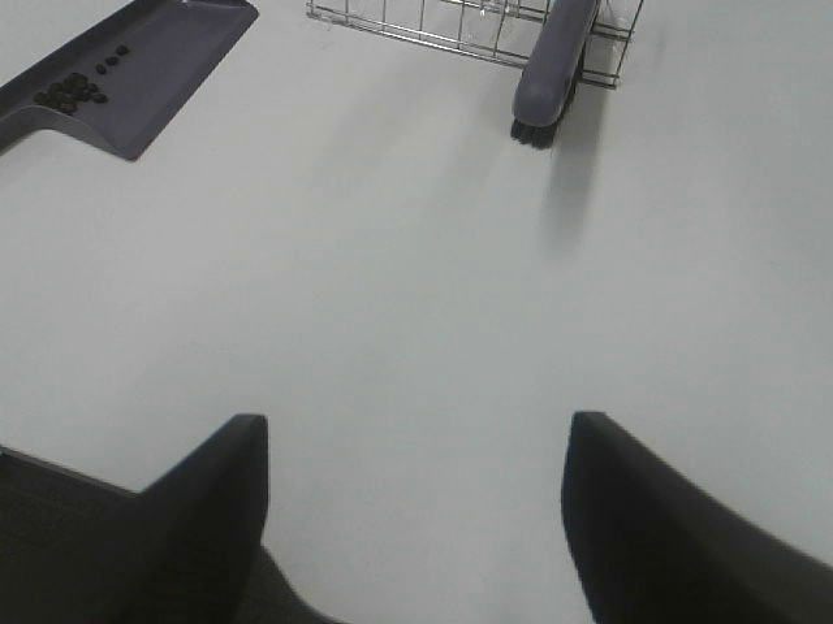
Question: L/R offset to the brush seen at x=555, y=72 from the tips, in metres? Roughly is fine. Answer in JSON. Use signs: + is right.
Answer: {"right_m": 0.09}

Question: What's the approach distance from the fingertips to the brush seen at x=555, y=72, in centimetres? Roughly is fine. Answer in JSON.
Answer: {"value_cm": 33}

